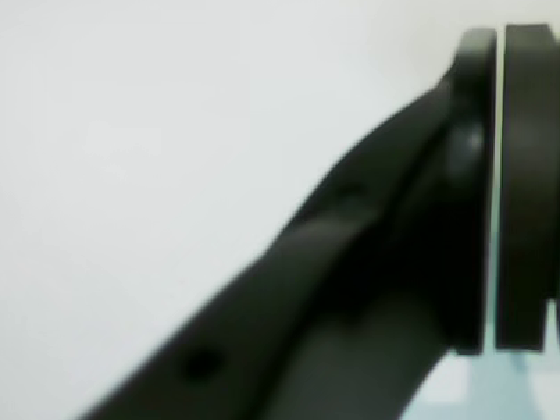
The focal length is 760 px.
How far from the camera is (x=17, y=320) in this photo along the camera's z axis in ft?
0.677

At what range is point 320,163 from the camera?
0.190 meters

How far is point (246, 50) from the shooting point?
0.618ft

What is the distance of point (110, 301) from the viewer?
7.98 inches

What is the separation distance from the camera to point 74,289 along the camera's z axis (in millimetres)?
203

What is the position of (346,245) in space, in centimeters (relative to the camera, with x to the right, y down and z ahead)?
(0.7, 0.4, 7.8)

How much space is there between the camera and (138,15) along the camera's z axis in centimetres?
19.1

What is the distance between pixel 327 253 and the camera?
0.077 meters

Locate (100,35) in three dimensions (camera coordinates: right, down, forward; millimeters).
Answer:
(-39, -41, 193)

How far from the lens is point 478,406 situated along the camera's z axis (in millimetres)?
193

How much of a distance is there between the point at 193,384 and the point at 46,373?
0.489ft

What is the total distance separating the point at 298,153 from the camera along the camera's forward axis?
19.0 centimetres

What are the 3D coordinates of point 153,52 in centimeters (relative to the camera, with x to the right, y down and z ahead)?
(-2.8, -3.7, 19.2)
